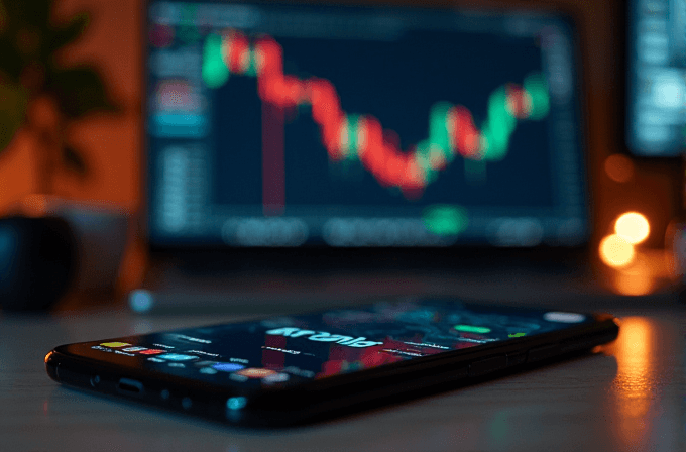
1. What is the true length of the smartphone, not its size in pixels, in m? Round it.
It measures roughly 0.14 m.
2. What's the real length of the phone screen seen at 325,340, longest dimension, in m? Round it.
close to 0.14 m
